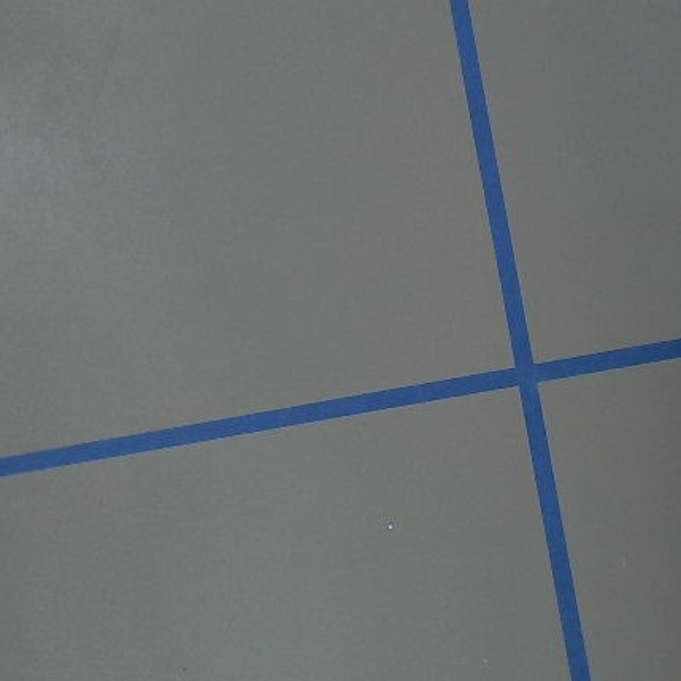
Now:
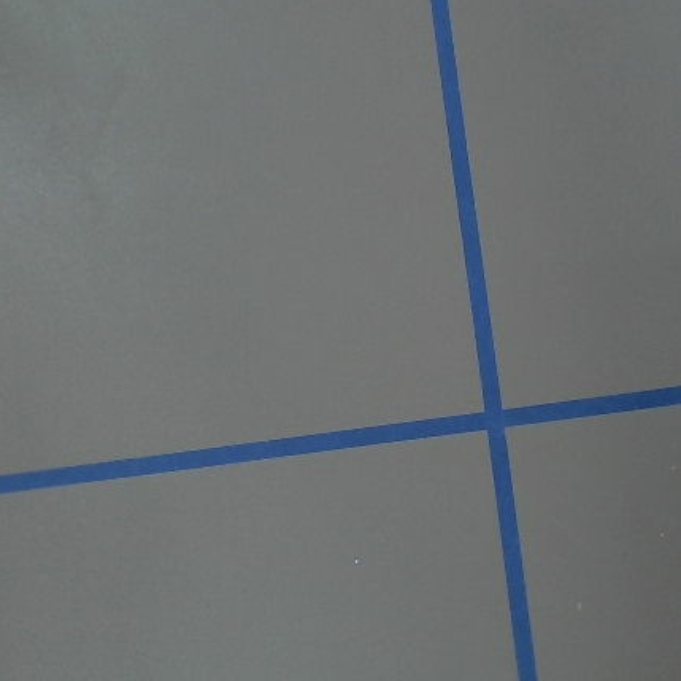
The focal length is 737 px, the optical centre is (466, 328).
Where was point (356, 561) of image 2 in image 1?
[388, 528]
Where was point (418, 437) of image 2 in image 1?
[447, 397]
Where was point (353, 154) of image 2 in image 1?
[364, 104]
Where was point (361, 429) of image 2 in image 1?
[387, 391]
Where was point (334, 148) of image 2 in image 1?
[344, 98]
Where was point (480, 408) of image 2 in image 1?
[510, 364]
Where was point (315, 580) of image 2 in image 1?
[346, 549]
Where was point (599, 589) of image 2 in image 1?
[642, 546]
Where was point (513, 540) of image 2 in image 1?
[551, 499]
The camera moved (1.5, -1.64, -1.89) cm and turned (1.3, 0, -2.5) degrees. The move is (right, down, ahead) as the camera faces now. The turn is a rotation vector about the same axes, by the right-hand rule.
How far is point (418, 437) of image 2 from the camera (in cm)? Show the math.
Same point in image 1: (447, 397)
Lens distortion: small
Corrected for the turn = (447, 397) rotated by (-1.3, 0, 2.5) degrees = (444, 413)
Disparity in x = 444 - 418 = 26 px
Pixels from centre = 444 - 466 = -22 px
Depth = (focal length * move right - pixels from centre * move ahead) / disparity = (737 * 1.5 - (-22) * (-1.89)) / 26 = (1105.5 - 41.58) / 26 = 1063.92 / 26 = 40.9 cm
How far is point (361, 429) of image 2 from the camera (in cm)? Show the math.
Same point in image 1: (387, 391)
Lens distortion: small
Corrected for the turn = (387, 391) rotated by (-1.3, 0, 2.5) degrees = (384, 404)
Disparity in y = 404 - 429 = -25 px
Pixels from centre = 404 - 328 = 76 px
Depth = (focal length * move down - pixels from centre * move ahead) / disparity = (737 * (-1.64) - 76 * (-1.89)) / (-25) = (-1208.68 - (-143.64)) / (-25) = -1065.04 / (-25) = 42.6 cm
